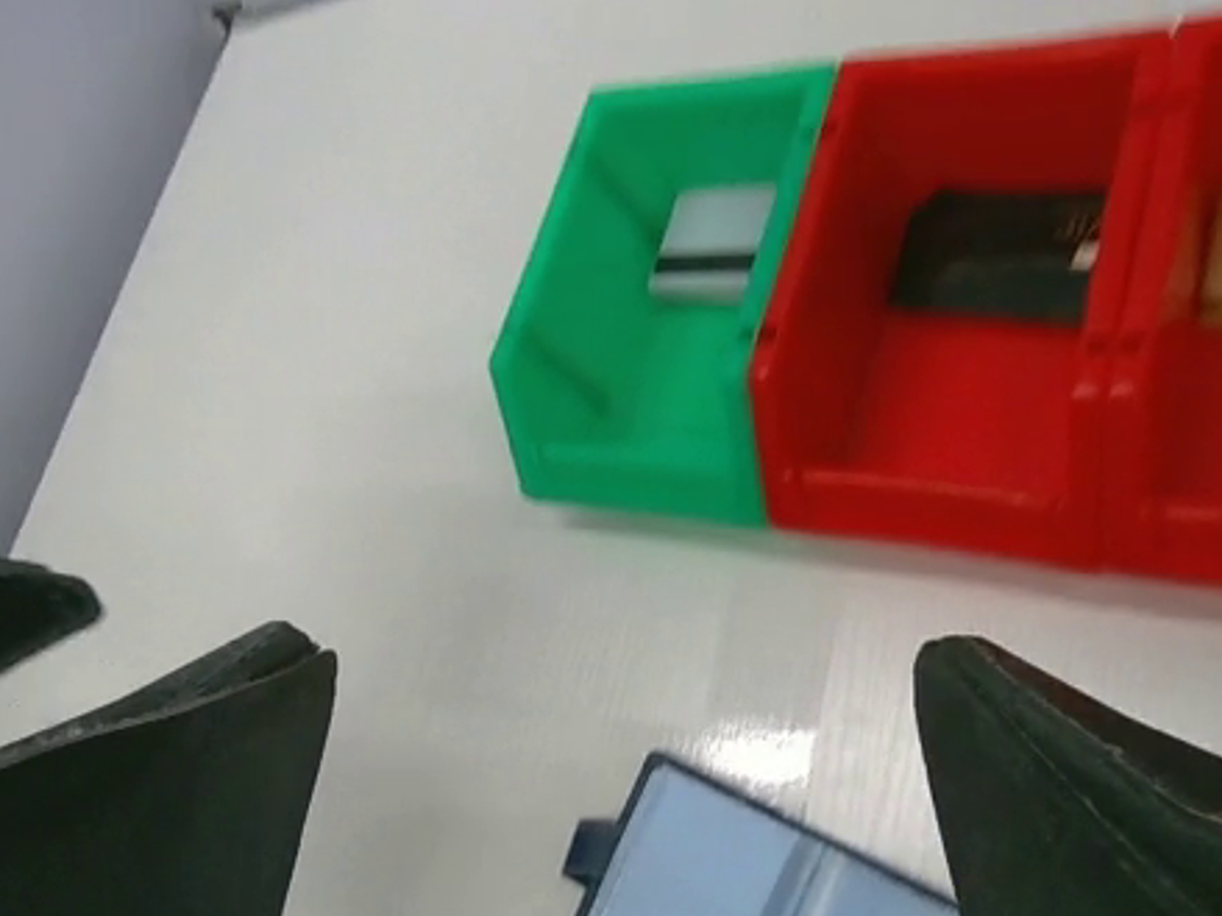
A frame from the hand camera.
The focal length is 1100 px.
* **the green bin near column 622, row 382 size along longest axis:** 18.1 cm
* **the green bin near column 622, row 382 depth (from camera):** 50.5 cm
